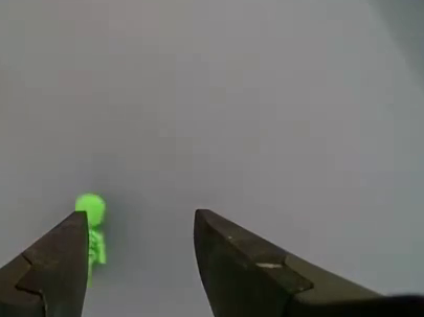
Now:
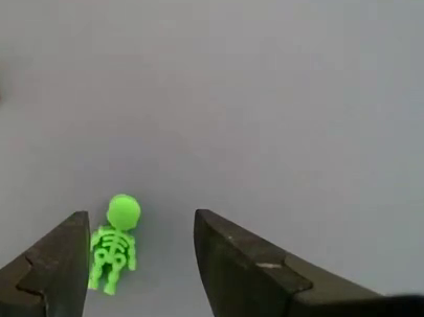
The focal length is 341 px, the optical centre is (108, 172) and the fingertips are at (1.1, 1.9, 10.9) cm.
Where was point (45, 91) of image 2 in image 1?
[16, 96]
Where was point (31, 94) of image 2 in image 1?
[3, 99]
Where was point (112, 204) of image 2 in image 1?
[78, 203]
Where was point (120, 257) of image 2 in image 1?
[92, 252]
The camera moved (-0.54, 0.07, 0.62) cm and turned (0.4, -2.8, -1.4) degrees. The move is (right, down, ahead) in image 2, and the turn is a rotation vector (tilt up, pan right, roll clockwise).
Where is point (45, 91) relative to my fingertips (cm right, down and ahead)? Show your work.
In image 1: (16, 96)
Lens distortion: small, but the parallax is too slight for a reliable depth
Estimated depth ≈ 12.8 cm
Right of the camera = (x - centre x) * depth / focal length = (45 - 108) * 12.8 / 341 = -2.4 cm
Down from the camera = (y - centre y) * depth / focal length = (91 - 172) * 12.8 / 341 = -3.0 cm
Offset = (right, down, depth) - fingertips = (-2.4, -3.0, 12.8) - (1.1, 1.9, 10.9) = (-3.5, -4.9, 1.9) cm
Between the fingers? no
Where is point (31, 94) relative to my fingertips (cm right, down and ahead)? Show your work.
In image 1: (3, 99)
Lens distortion: small
Corrected for the turn = (3, 99) rotated by (-0.4, 2.8, 1.4) degrees = (23, 100)
Disparity in x = 23 - 31 = -8 px, too small to triangulate
Estimated depth ≈ 12.8 cm
Right of the camera = (x - centre x) * depth / focal length = (31 - 108) * 12.8 / 341 = -2.9 cm
Down from the camera = (y - centre y) * depth / focal length = (94 - 172) * 12.8 / 341 = -2.9 cm
Offset = (right, down, depth) - fingertips = (-2.9, -2.9, 12.8) - (1.1, 1.9, 10.9) = (-4.0, -4.8, 1.9) cm
Between the fingers? no
